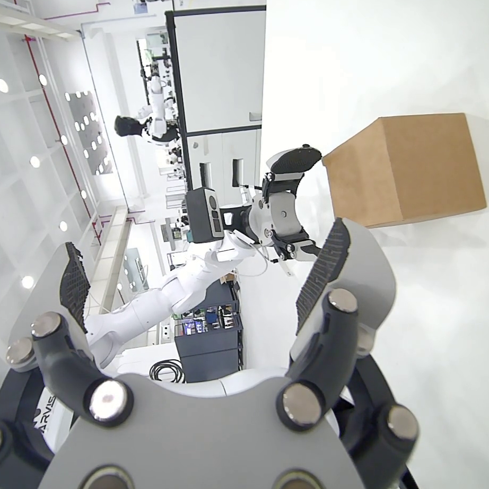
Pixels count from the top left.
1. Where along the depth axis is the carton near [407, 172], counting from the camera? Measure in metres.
~0.192 m.
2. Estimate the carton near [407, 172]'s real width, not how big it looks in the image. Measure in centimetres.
~8.5 cm.
